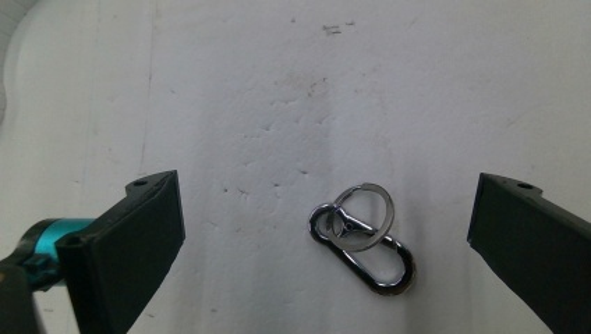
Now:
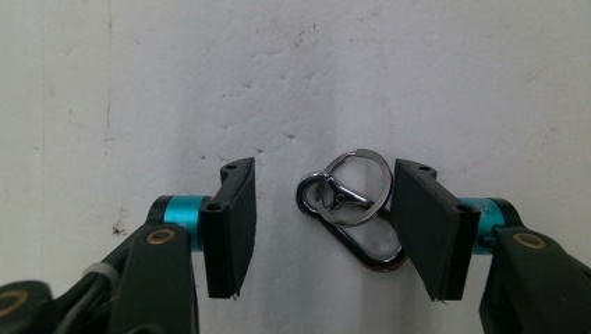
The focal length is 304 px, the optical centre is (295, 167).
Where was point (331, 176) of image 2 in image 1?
[340, 206]
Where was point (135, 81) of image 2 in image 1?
[169, 124]
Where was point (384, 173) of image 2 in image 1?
[386, 204]
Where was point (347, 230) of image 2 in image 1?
[354, 256]
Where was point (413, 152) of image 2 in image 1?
[412, 186]
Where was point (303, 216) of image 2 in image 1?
[315, 243]
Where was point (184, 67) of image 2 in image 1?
[212, 112]
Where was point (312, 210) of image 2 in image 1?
[324, 238]
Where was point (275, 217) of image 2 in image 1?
[289, 245]
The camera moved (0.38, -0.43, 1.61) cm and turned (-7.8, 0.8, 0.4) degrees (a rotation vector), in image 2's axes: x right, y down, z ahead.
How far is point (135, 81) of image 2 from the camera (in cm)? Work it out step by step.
Same point in image 1: (169, 124)
Lens distortion: small
With the camera's turn undone = (169, 124) rotated by (7.8, -0.8, -0.4) degrees = (160, 81)
Shift in x = 160 - 135 = 25 px
Pixels from centre = 160 - 295 = -135 px
Depth = (focal length · move right - pixels from centre · move ahead) / shift = (304 · 0.38 - (-135) · 1.61) / 25 = (115.52 - (-217.35)) / 25 = 332.87 / 25 = 13.3 cm
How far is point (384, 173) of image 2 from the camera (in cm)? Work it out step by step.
Same point in image 1: (386, 204)
Lens distortion: small
With the camera's turn undone = (386, 204) rotated by (7.8, -0.8, -0.4) degrees = (381, 162)
Shift in y = 162 - 173 = -11 px
Pixels from centre = 162 - 167 = -5 px
Depth = (focal length · move down - pixels from centre · move ahead) / shift = (304 · (-0.43) - (-5) · 1.61) / (-11) = (-130.72 - (-8.05)) / (-11) = -122.67 / (-11) = 11.2 cm
